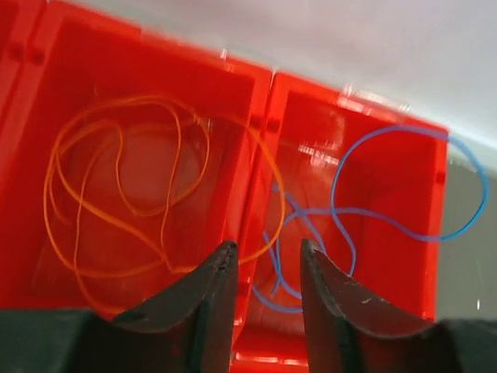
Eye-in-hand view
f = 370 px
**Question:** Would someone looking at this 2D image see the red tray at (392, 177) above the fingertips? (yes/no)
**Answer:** Yes

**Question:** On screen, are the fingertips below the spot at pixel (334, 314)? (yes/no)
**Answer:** No

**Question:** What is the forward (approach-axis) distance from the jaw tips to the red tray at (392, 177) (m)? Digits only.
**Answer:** 0.105

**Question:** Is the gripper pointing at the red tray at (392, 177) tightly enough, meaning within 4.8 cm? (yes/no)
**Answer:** No

